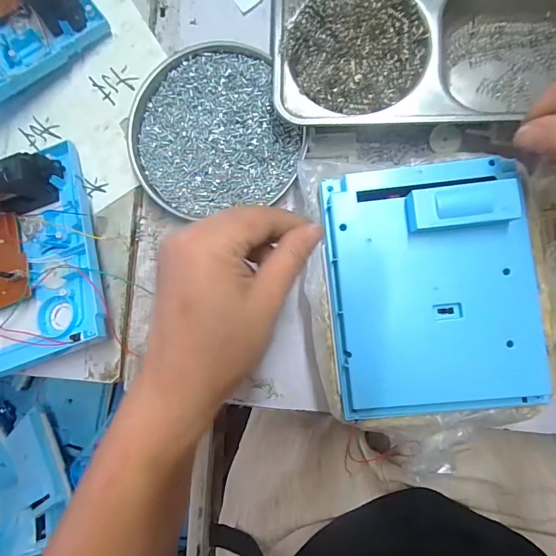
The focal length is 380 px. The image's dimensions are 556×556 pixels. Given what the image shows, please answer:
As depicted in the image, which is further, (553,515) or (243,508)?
(243,508)

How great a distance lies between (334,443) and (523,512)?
16.8cm

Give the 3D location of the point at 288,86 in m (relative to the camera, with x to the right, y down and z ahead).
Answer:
(0.007, -0.135, 0.271)

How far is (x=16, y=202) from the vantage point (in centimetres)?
29.6

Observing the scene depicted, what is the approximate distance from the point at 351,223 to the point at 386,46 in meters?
0.133

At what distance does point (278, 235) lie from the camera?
0.707ft

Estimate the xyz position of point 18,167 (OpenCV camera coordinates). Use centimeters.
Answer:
(-18.9, -8.0, 27.9)

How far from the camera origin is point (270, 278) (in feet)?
0.671

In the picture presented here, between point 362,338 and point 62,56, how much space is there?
0.316 metres

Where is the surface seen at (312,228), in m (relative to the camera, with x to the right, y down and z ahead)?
(0.019, -0.028, 0.217)

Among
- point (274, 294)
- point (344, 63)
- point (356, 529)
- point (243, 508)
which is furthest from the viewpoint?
point (243, 508)

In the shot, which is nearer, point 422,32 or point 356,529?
point 422,32

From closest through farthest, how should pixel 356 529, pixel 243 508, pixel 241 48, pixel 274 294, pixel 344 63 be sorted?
pixel 274 294, pixel 344 63, pixel 241 48, pixel 356 529, pixel 243 508

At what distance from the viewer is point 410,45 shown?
0.269 metres

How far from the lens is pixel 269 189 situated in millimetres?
301

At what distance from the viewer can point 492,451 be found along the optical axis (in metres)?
0.338

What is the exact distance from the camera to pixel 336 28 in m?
0.267

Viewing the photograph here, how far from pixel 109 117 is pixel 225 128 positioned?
9.8cm

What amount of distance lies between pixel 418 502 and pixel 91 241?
347 millimetres

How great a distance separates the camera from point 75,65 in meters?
0.318

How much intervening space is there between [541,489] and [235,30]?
0.474 meters

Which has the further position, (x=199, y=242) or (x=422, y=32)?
(x=422, y=32)

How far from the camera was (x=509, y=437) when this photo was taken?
335mm
